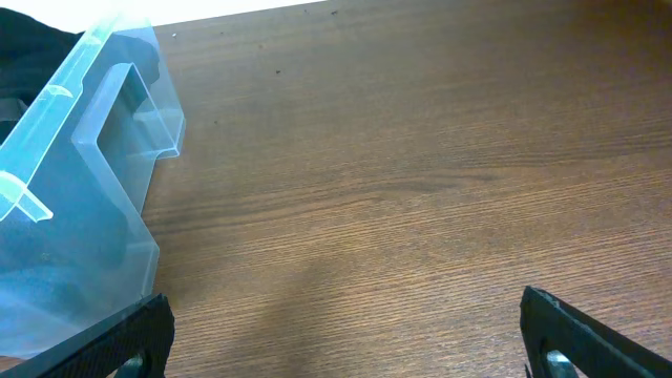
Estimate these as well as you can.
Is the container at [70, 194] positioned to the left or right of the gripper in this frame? left
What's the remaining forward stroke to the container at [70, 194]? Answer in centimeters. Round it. 8
